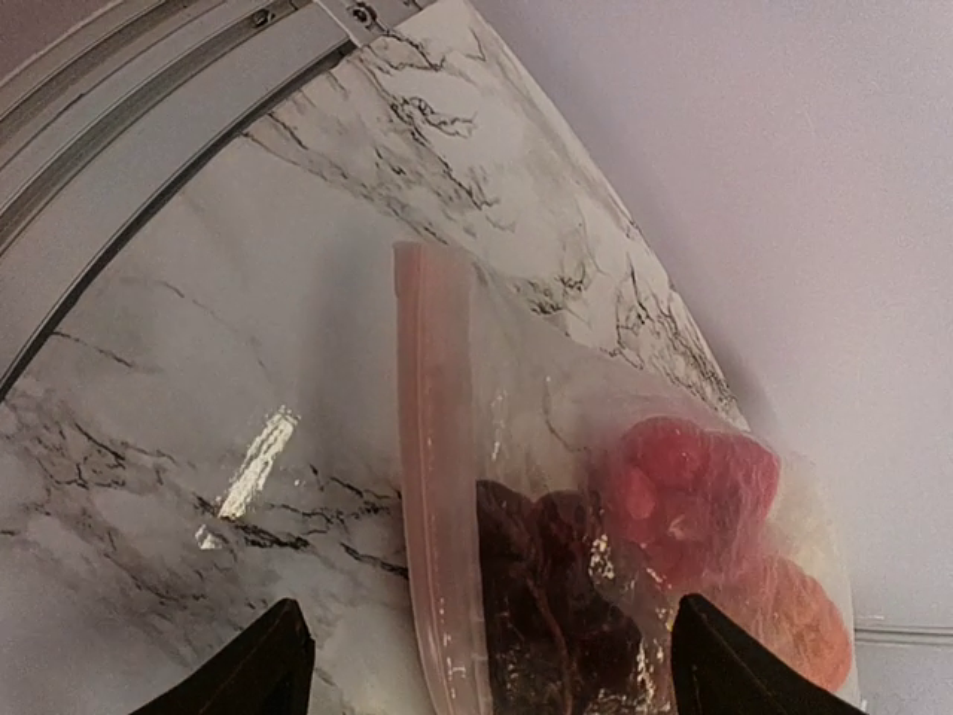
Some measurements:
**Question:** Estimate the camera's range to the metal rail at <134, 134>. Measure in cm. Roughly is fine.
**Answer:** 10

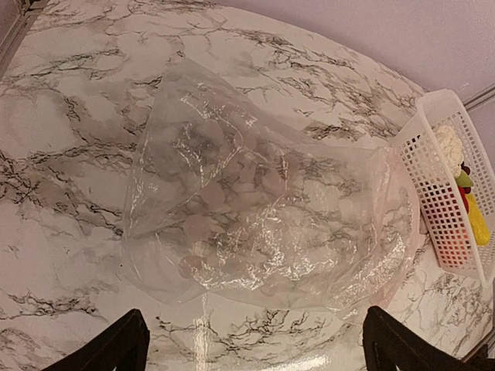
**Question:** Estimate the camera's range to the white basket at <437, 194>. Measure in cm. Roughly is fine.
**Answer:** 35

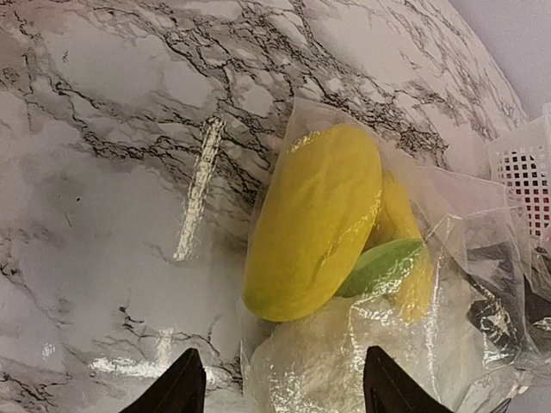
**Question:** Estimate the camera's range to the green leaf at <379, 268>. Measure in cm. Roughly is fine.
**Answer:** 16

